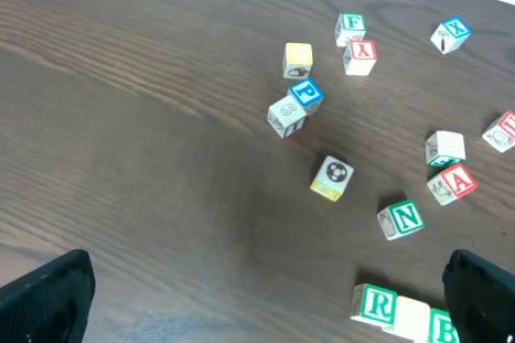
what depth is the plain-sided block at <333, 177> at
About 354 mm.
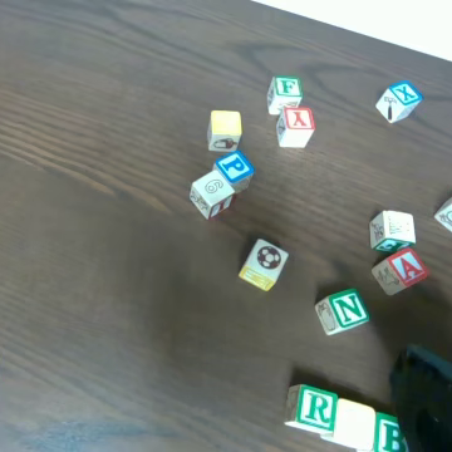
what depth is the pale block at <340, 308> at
About 343 mm.
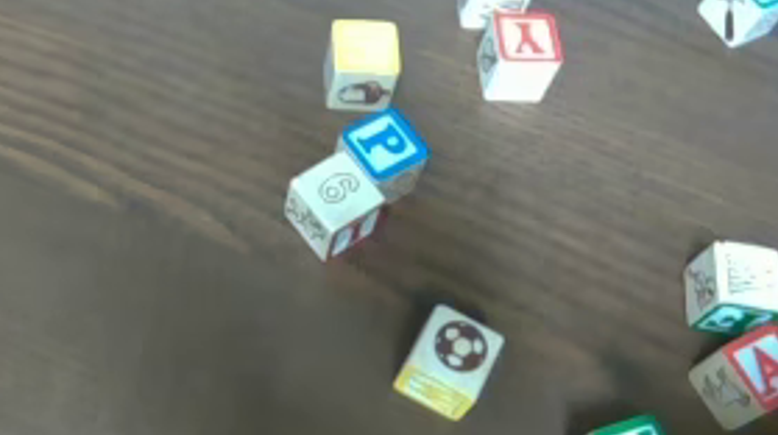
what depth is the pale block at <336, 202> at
About 381 mm.
